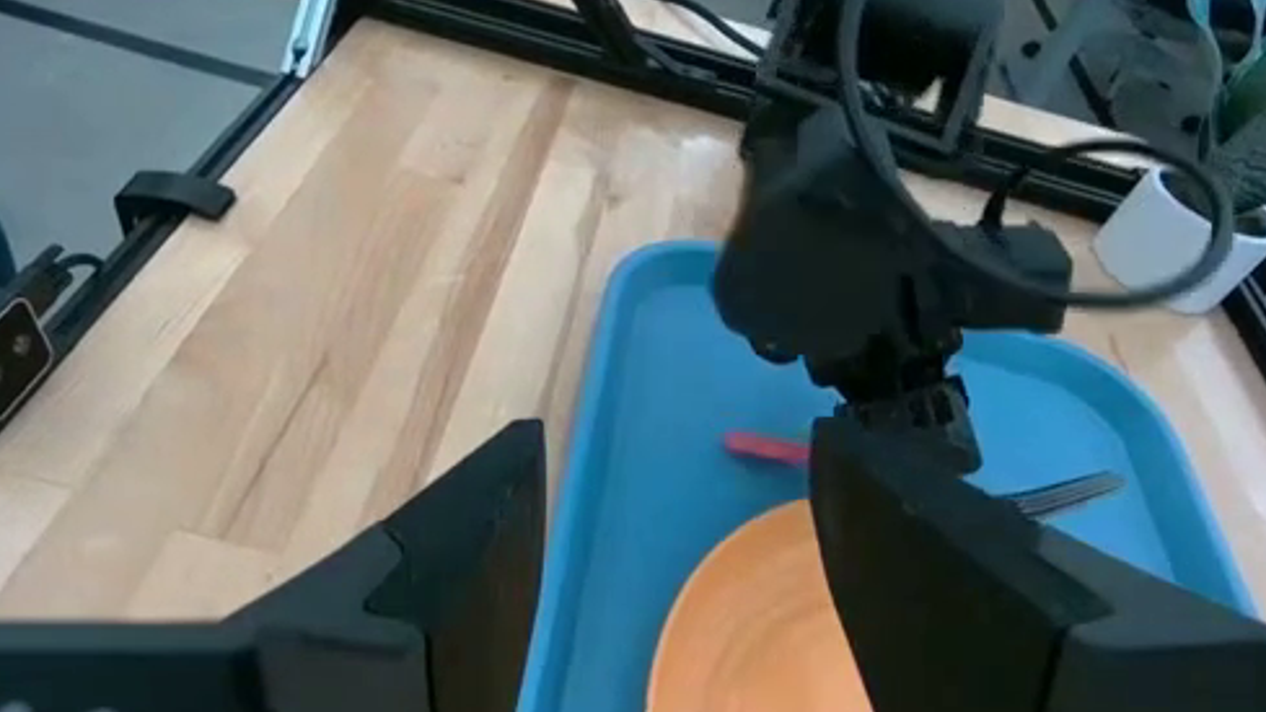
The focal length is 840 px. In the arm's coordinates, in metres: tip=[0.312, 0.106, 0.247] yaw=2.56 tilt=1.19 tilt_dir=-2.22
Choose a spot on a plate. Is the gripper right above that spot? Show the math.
Plate: at (759, 702)
Spot straight below the gripper: below the image
Offset right in the image ≈ 0.097 m
Offset up in the image ≈ 0.072 m
Image right, in the arm's axes = (cos(yaw), sin(yaw)) = (cos(2.56), sin(2.56)) = (-0.836, 0.549)
Image up, in the arm's axes = (-sin(yaw), cos(yaw)) = (-0.549, -0.836)
Move = offset right × image right + offset up × image up = 0.097 × (-0.836, 0.549) + 0.072 × (-0.549, -0.836) = (-0.121, -0.007) m
New position = tip + move = (0.312, 0.106) + (-0.121, -0.007) = (0.191, 0.099) m
Distance to move = √((-0.121)² + (-0.007)²) = 0.121 m
Lined up (within 0.02 m)? 0.121 ≥ 0.02, so no
